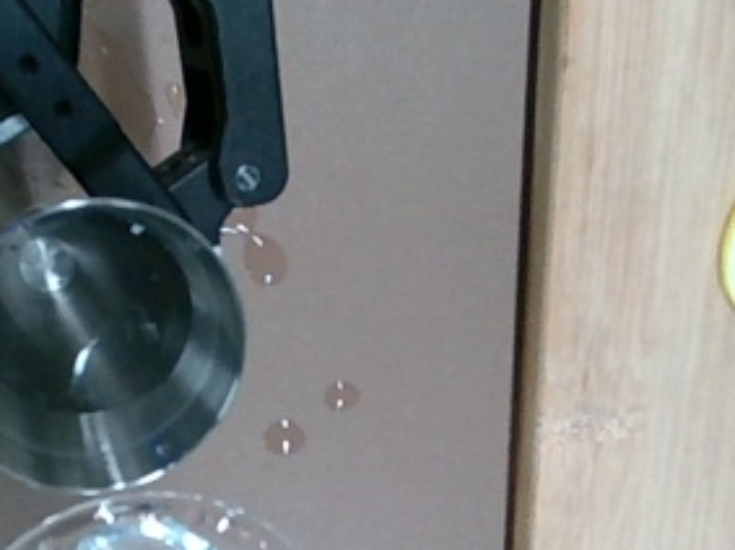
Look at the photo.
Along the viewing direction, how far away is the steel cup at <92, 380>? Reply in plain English. (Use 'N/A' if it's out of view.)
Answer: It's 5.9 inches away.
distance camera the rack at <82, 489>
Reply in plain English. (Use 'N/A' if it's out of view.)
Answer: N/A
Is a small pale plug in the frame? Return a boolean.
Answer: False
